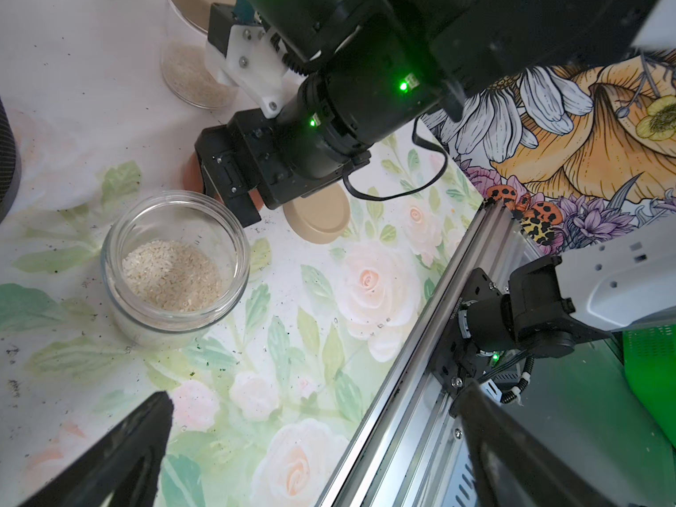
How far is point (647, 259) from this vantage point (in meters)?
0.26

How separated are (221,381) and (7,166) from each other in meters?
0.21

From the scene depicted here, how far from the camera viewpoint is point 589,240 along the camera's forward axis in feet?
1.92

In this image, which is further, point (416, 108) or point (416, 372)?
point (416, 372)

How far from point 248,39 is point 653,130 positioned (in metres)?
0.59

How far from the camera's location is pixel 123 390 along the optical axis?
0.21 m

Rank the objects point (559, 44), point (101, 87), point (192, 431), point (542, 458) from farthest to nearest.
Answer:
1. point (101, 87)
2. point (192, 431)
3. point (559, 44)
4. point (542, 458)

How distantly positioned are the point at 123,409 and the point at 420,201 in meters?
0.43

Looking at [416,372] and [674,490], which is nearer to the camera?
[416,372]

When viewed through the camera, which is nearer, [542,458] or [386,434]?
[542,458]

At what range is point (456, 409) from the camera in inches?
14.38

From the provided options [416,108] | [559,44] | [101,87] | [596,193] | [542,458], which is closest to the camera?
[542,458]

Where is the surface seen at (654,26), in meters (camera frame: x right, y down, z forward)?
(0.121, -0.081, 0.118)

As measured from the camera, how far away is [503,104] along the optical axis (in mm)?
554

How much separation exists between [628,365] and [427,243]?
492 mm

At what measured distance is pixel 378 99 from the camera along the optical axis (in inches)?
6.39

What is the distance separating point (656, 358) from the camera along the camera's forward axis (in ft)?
1.88

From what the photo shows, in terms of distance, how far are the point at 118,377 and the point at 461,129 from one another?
65.4 centimetres

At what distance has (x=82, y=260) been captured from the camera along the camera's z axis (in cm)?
21.9

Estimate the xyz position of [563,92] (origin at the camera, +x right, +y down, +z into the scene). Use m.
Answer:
(0.368, -0.247, 0.501)

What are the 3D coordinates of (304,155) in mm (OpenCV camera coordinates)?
(-24, -64, 203)

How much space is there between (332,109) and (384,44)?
4.3 cm

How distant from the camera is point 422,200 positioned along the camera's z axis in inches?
18.93
